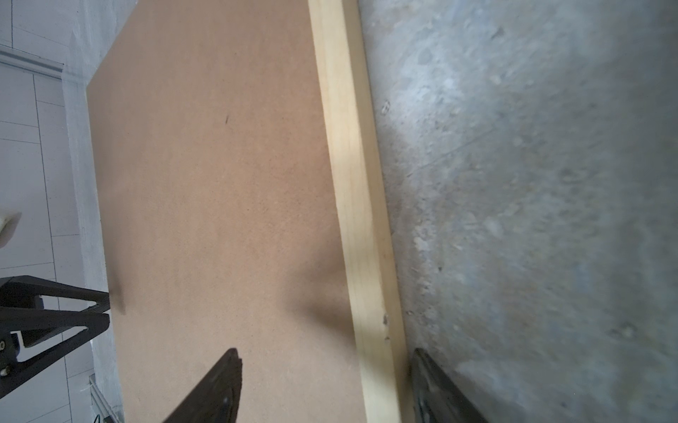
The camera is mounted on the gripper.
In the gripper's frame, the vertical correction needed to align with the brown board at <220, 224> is 2.0 cm up.
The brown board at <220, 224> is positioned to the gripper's left.
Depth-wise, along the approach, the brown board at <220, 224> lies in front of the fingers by 7.8 cm.
